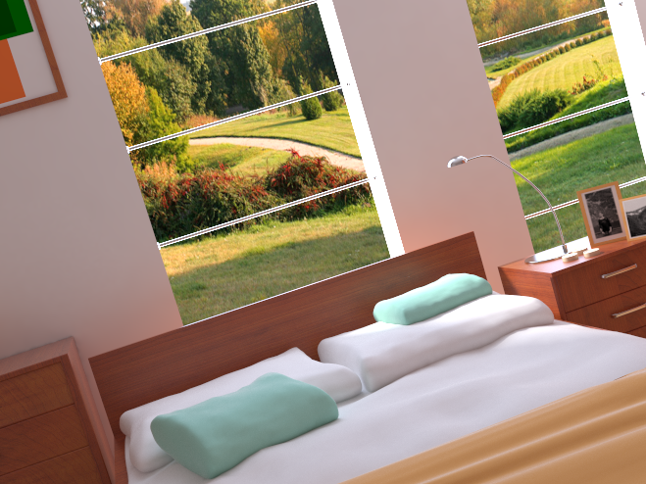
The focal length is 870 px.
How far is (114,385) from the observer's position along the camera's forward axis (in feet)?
9.42

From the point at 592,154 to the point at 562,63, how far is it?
58 cm

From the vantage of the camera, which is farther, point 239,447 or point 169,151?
point 169,151

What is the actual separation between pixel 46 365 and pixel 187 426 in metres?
0.74

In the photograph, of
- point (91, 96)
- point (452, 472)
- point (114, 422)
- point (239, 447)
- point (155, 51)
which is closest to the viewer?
point (452, 472)

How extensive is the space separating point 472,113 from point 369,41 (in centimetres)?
49

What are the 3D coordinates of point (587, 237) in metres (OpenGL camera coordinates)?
(0.93, 0.01, -3.16)

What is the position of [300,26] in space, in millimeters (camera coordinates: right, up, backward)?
(-141, 1310, -5344)

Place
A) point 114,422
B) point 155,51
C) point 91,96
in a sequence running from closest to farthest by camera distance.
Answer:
point 114,422 < point 91,96 < point 155,51

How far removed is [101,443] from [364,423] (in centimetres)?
111

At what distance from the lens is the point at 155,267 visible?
3142 millimetres

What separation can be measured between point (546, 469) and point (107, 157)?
6.76ft

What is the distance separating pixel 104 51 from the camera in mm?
5073

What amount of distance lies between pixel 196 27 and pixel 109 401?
117 inches

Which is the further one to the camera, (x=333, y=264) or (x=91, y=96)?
(x=333, y=264)

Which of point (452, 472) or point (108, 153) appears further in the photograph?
point (108, 153)

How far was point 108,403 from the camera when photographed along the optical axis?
2867mm

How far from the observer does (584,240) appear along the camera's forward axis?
3.12m

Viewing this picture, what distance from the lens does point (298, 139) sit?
17.6 ft

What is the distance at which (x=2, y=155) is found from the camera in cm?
300

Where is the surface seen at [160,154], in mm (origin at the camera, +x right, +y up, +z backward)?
(-977, 527, -5179)

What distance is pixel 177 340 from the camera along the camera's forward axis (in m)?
2.92

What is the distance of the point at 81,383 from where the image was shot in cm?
282
